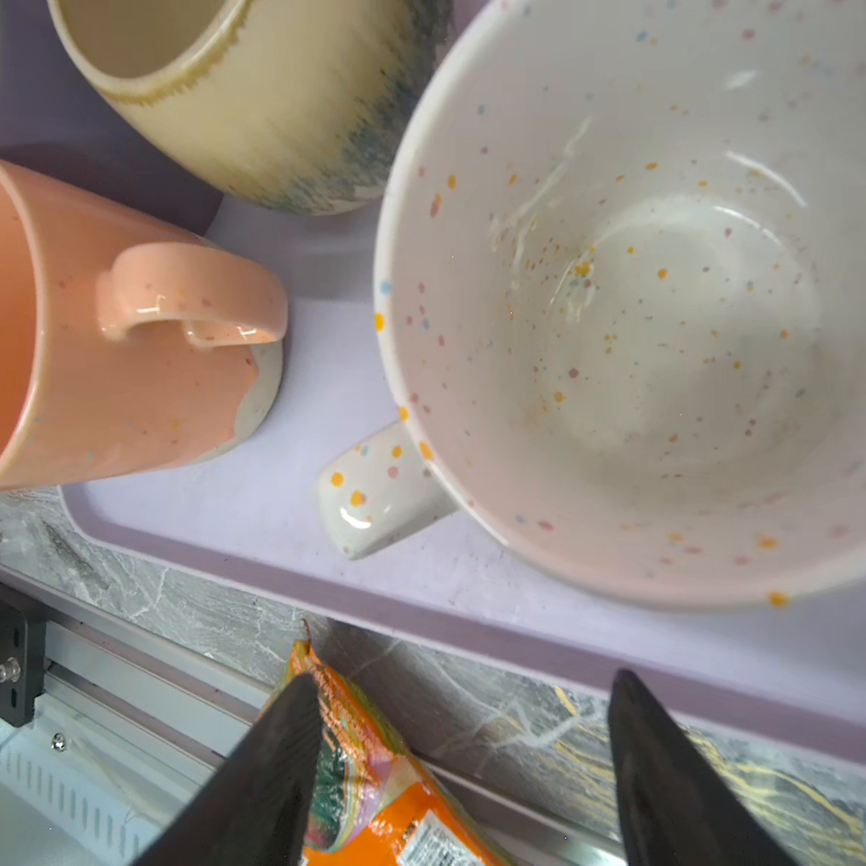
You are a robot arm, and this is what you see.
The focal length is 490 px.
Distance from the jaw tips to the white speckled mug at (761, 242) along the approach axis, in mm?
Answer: Around 72 mm to go.
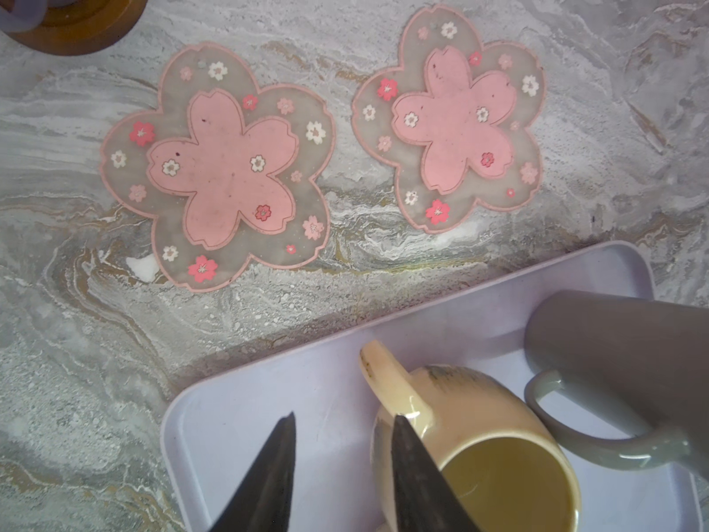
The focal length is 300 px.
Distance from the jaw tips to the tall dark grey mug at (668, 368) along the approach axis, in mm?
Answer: Around 44 mm to go.
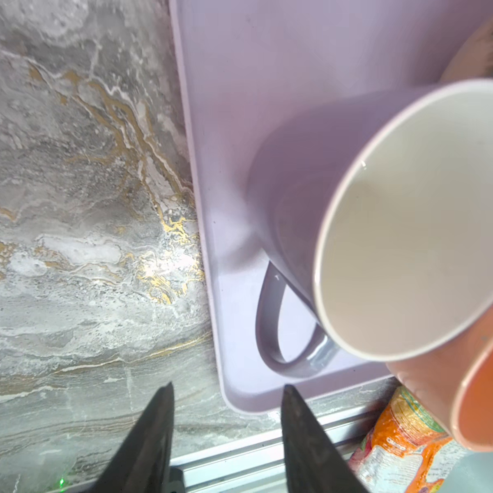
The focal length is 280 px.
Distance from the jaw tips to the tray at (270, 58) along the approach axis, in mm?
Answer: Around 100 mm to go.
